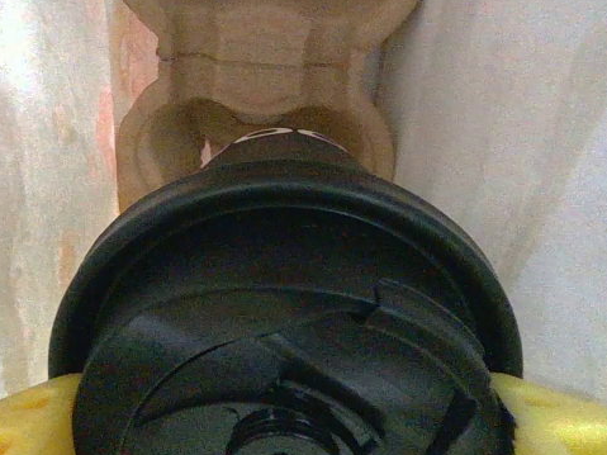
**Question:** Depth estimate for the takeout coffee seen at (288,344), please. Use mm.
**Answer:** I'd estimate 70 mm.

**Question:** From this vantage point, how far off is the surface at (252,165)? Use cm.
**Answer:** That's 8.3 cm.

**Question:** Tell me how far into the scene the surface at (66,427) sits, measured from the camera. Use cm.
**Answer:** Somewhere near 7.8 cm.

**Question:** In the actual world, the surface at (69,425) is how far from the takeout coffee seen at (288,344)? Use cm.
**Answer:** That's roughly 4.0 cm.

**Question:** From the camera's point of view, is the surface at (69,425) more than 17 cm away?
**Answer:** No.

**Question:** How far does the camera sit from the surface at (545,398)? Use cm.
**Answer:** Maybe 8.2 cm.

